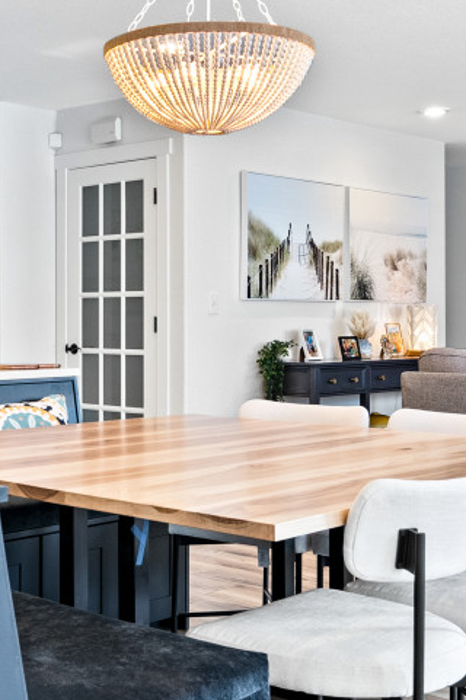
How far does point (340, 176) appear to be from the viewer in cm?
698

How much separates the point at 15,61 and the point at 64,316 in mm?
1793

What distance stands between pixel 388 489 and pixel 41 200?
5187mm

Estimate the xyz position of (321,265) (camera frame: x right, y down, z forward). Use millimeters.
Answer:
(551, -525, 6829)

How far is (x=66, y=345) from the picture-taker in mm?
6635

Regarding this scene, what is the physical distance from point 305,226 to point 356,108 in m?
0.76

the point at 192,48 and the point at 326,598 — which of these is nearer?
the point at 326,598

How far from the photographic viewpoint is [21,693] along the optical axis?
1.20m

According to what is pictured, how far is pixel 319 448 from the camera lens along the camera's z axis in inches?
102

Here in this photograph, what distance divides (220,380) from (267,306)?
59 cm

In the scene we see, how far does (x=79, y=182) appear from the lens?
21.5 feet

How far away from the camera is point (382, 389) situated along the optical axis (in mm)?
6843

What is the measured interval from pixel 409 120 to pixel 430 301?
144 centimetres

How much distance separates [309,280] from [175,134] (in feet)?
4.34

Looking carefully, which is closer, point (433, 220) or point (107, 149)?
point (107, 149)

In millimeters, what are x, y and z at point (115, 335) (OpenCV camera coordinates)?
(-699, -84, 6442)

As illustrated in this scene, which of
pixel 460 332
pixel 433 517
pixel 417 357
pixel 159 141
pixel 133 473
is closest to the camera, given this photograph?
pixel 433 517

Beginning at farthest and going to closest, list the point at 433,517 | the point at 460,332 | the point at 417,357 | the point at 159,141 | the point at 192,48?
the point at 460,332 → the point at 417,357 → the point at 159,141 → the point at 192,48 → the point at 433,517

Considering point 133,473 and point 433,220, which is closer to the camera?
point 133,473

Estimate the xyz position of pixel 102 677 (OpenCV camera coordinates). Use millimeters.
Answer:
(-184, 463, 1504)

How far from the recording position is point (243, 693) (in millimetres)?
1557

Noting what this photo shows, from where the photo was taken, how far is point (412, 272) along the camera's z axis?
7.62 metres

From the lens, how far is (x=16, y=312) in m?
6.42
